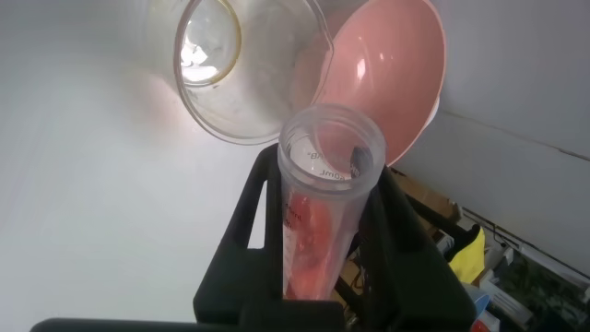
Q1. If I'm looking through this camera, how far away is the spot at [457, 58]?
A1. About 341mm from the camera.

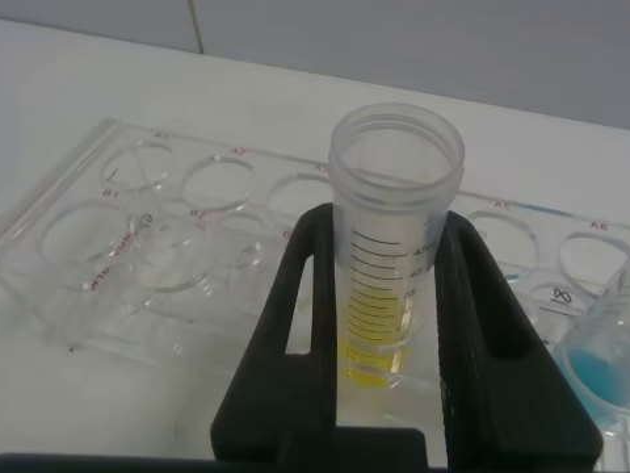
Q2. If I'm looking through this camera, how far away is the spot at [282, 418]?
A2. About 70mm from the camera.

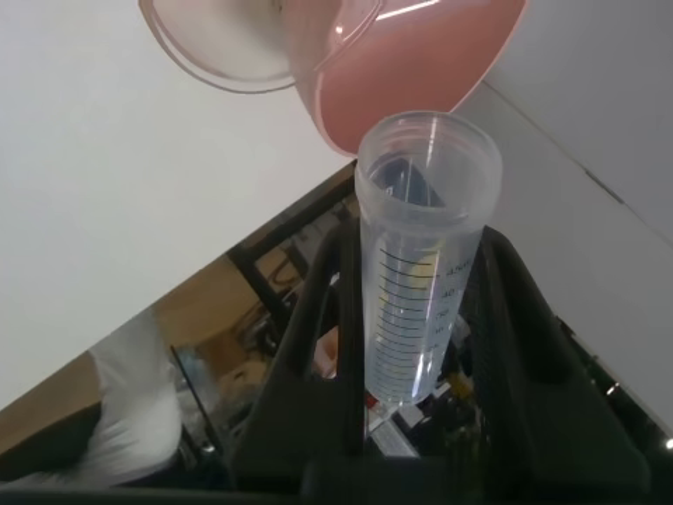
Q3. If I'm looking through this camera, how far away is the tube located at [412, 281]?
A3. About 114mm from the camera.

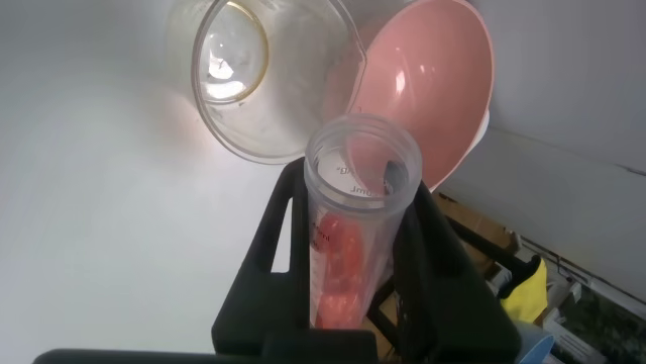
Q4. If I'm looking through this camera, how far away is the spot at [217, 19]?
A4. About 209mm from the camera.

